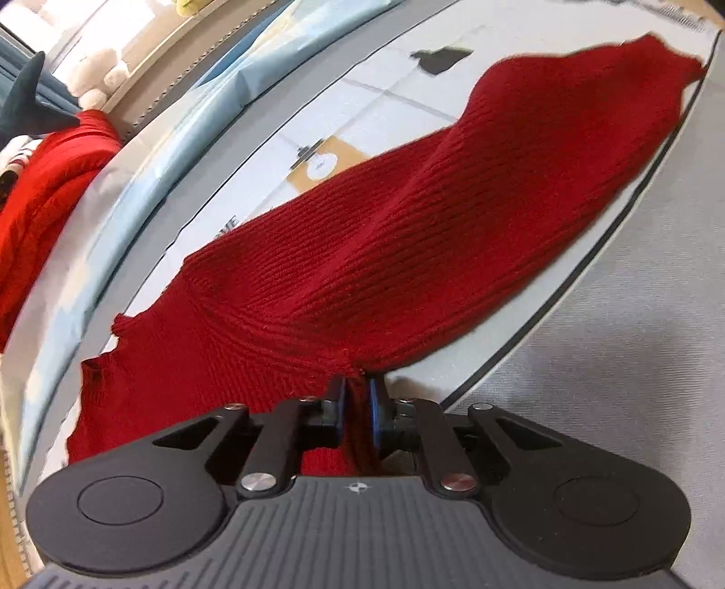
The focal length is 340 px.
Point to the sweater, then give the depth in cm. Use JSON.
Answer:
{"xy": [408, 236], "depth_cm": 17.9}

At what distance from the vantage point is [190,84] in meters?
0.67

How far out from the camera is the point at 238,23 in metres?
0.71

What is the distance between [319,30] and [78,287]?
0.60 m

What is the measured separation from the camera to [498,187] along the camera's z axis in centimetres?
16.9

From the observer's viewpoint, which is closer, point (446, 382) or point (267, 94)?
point (446, 382)

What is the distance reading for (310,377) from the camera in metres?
0.17

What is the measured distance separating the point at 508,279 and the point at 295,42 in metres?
0.45

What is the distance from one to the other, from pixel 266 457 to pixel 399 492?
0.094 ft

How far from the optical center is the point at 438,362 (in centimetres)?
17.0

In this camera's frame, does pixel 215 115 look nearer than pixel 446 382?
No

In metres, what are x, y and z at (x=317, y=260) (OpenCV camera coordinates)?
(-0.027, -0.027, 0.217)

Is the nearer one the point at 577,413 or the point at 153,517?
the point at 153,517

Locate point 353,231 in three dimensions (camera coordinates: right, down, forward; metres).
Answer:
(-0.004, -0.045, 0.212)

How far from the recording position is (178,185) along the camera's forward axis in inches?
15.89

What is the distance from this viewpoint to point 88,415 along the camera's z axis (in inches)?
11.77

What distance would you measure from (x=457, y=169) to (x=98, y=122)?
91.0 cm

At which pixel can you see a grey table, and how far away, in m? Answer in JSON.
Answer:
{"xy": [635, 362], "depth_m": 0.122}

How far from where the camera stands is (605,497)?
0.142 feet
